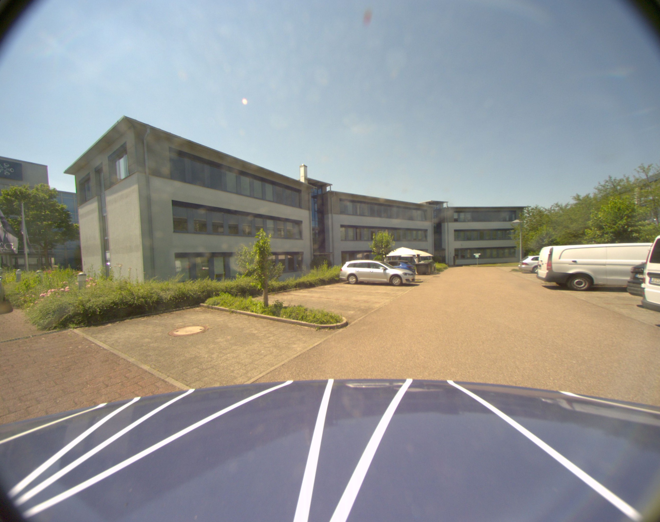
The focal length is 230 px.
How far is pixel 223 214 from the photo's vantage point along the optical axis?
16935 millimetres

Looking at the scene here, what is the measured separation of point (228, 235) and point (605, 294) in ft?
66.9

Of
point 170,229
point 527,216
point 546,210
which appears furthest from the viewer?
point 527,216

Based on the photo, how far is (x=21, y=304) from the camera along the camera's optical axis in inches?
298

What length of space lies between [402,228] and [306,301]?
92.5 feet

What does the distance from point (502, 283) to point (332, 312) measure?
1143cm

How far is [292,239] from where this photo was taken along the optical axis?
2299 centimetres

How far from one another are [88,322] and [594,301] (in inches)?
581

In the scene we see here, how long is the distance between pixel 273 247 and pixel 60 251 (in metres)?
36.0

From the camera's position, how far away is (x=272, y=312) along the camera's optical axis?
6.53 m

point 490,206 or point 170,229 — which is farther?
point 490,206

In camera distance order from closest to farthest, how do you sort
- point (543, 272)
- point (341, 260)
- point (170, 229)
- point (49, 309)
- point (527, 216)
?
point (49, 309) → point (543, 272) → point (170, 229) → point (341, 260) → point (527, 216)

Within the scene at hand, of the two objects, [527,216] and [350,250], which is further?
[527,216]

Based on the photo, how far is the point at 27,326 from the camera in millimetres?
5835

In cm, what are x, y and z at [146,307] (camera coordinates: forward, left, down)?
(642, 512, 120)

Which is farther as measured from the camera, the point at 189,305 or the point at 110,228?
the point at 110,228

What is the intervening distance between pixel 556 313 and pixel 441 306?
9.55 ft

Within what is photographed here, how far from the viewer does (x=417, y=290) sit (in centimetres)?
1183

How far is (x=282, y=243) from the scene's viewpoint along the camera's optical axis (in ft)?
71.1

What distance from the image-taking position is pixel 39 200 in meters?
26.0

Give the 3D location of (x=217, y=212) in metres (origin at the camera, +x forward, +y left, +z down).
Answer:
(16.47, 8.06, -3.63)

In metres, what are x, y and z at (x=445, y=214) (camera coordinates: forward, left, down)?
(39.19, -19.40, -8.30)

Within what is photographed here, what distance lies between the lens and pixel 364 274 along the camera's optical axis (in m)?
13.8
